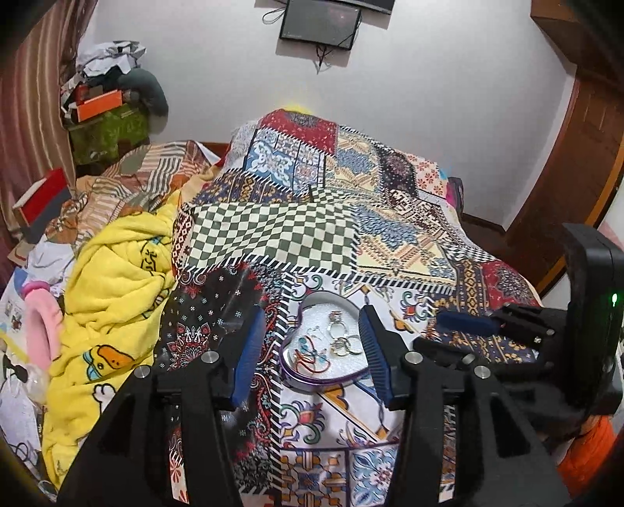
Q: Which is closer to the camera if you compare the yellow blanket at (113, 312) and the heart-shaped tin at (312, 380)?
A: The heart-shaped tin.
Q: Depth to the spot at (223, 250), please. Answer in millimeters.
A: Approximately 303 millimeters.
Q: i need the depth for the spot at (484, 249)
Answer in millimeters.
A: Approximately 1565 millimeters.
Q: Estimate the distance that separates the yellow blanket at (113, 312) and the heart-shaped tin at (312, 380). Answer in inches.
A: Approximately 11.5 inches.
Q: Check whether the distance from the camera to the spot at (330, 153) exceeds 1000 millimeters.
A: No.
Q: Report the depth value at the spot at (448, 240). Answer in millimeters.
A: Approximately 555 millimeters.
